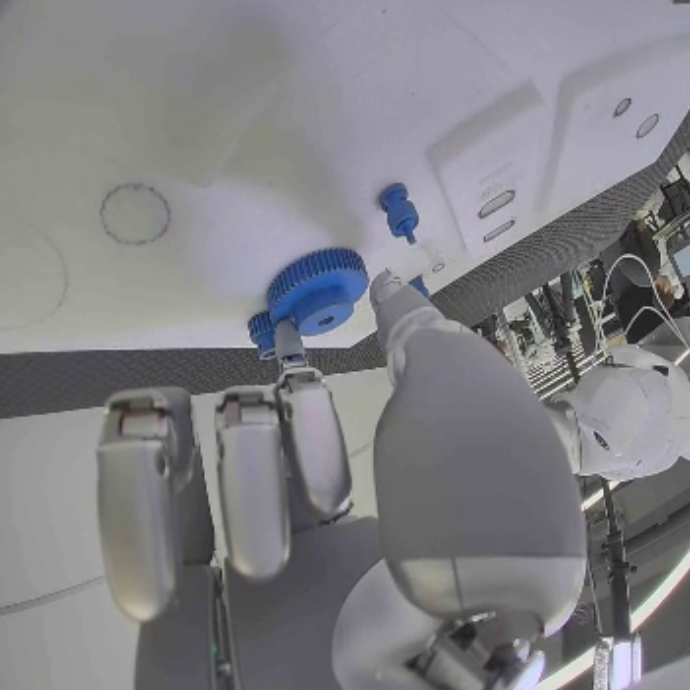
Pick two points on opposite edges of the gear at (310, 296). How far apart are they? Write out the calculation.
Real span ≈ 5.5 cm
Opposite edges: (272, 315), (364, 270)
Apparent span = sqrt((364 - 272)^2 + (315 - 270)^2) = 102 px
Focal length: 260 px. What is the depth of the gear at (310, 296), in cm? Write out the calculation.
Depth = focal length * real span / apparent span = 260 * 5.5 / 102 = 14.0 cm
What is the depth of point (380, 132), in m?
0.079
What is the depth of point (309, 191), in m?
0.092
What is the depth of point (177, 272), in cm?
9.5
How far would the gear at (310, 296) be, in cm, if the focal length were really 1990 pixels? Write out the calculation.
Depth = focal length * real span / apparent span = 1990 * 5.5 / 102 = 107.3 cm
